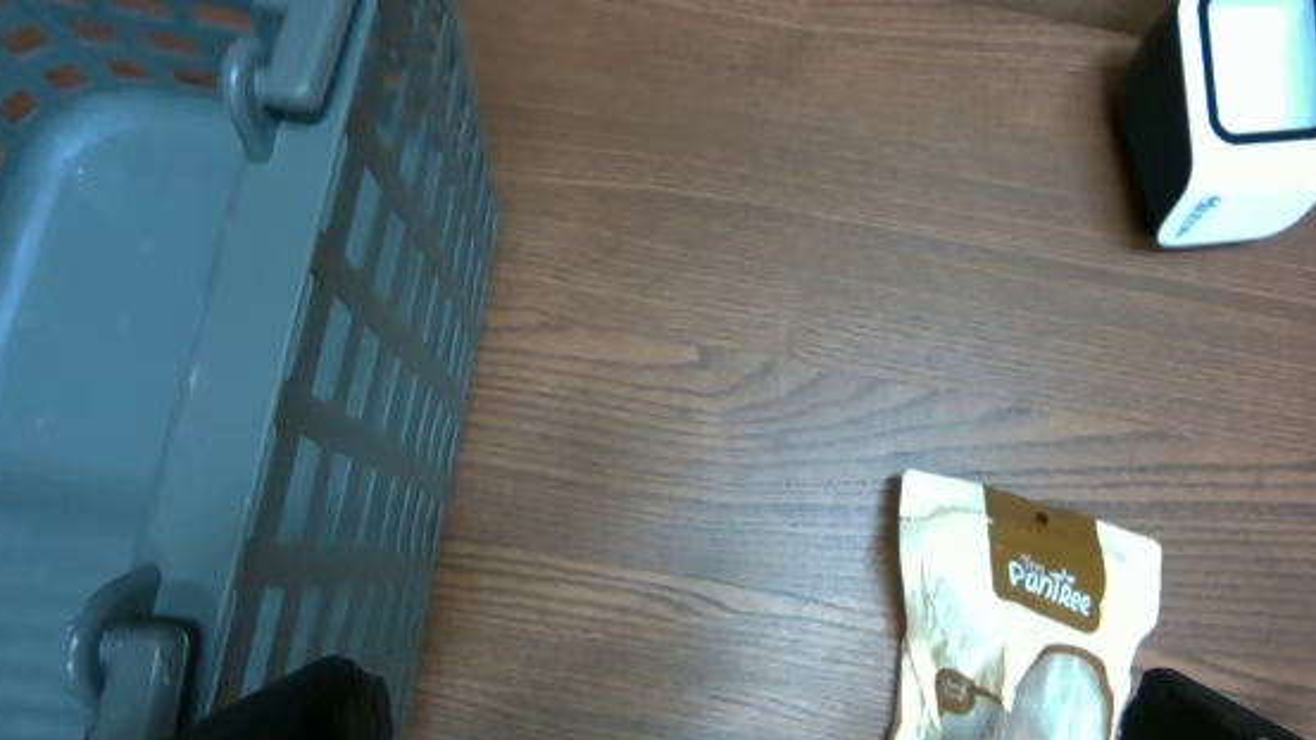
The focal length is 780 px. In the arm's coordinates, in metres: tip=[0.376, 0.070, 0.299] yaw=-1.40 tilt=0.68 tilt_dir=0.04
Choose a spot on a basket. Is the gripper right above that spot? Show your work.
Basket: at (186, 281)
Going straight down, the gripper lands at: (684, 625)
Gap right in the picture: about -0.253 m
Gap up in the picture: about 0.166 m
Picture right, in the arm's axes = (cos(yaw), sin(yaw)) = (cos(-1.40), sin(-1.40)) = (0.170, -0.985)
Picture up, in the arm's axes = (-sin(yaw), cos(yaw)) = (0.985, 0.170)
Move = gap right * picture right + gap up * picture up = -0.253 * (0.170, -0.985) + 0.166 * (0.985, 0.170) = (0.121, 0.277) m
New position = tip + move = (0.376, 0.070) + (0.121, 0.277) = (0.497, 0.347) m
Length of the move = sqrt(0.121^2 + 0.277^2) = 0.302 m
Lined up (within 0.02 m)? 0.302 >= 0.02, so no
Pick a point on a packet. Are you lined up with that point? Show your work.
Packet: at (1034, 581)
Going straight down, the gripper lands at: (684, 625)
Gap right in the picture: about 0.166 m
Gap up in the picture: about 0.022 m
Picture right, in the arm's axes = (cos(yaw), sin(yaw)) = (cos(-1.40), sin(-1.40)) = (0.170, -0.985)
Picture up, in the arm's axes = (-sin(yaw), cos(yaw)) = (0.985, 0.170)
Move = gap right * picture right + gap up * picture up = 0.166 * (0.170, -0.985) + 0.022 * (0.985, 0.170) = (0.050, -0.160) m
New position = tip + move = (0.376, 0.070) + (0.050, -0.160) = (0.426, -0.090) m
Length of the move = sqrt(0.050^2 + (-0.160)^2) = 0.168 m
Lined up (within 0.02 m)? 0.168 >= 0.02, so no
